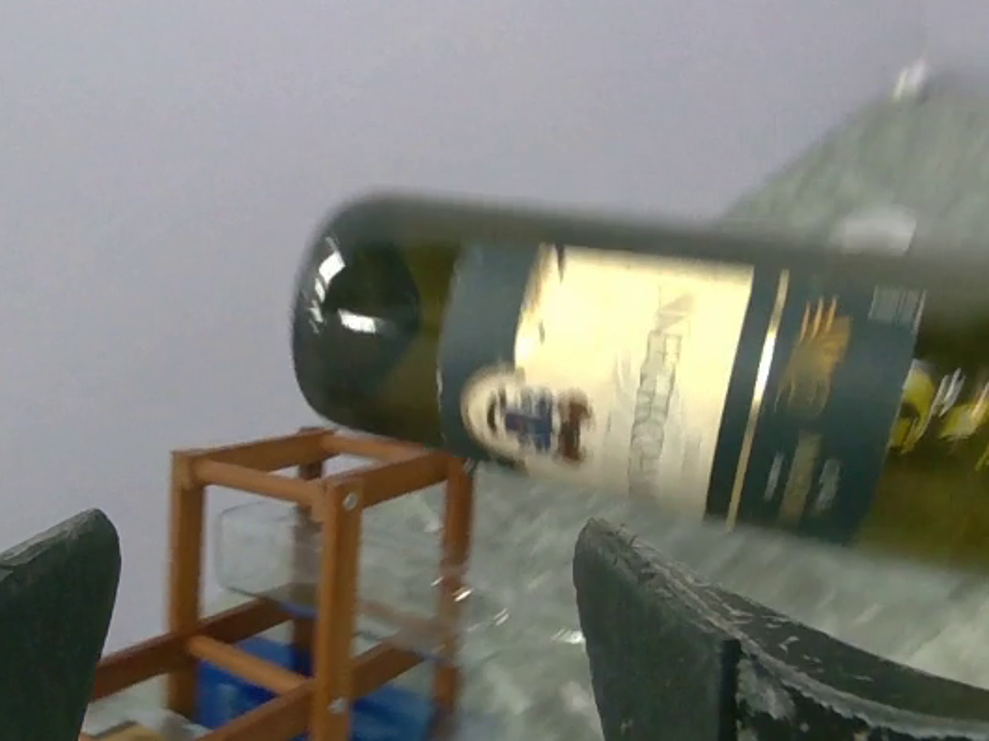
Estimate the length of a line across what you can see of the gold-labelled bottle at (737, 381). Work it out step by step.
Actual span ~ 6.5 cm
Opposite edges: (724, 517), (751, 237)
Apparent span = sqrt((751 - 724)**2 + (517 - 237)**2) = 281 px
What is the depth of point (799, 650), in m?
0.086
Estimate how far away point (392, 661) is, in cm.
44.5
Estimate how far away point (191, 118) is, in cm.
53.3
